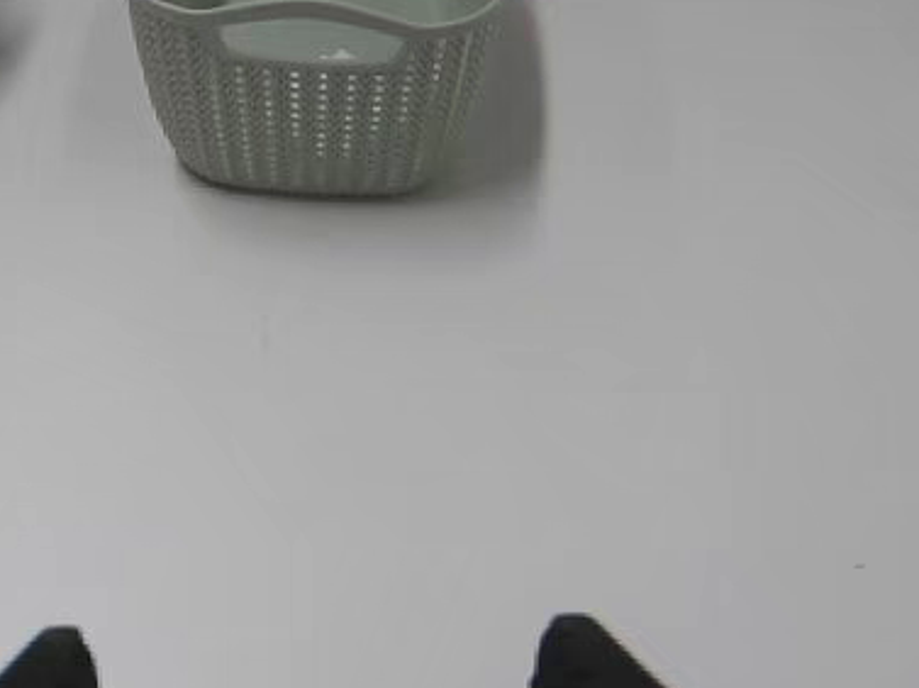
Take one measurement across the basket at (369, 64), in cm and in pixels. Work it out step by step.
Actual size ≈ 12.7 cm
Edges: (142, 59), (483, 59)
Apparent size = 483 − 142 = 341 px
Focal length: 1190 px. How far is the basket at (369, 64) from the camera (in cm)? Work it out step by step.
Distance from the camera = focal length × actual size ÷ apparent size = 1190 × 12.7 ÷ 341 = 44.3 cm
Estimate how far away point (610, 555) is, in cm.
38.7
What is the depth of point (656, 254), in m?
0.473
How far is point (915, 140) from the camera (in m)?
0.518
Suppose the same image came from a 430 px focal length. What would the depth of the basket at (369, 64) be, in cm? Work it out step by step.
Distance from the camera = focal length × actual size ÷ apparent size = 430 × 12.7 ÷ 341 = 16.0 cm
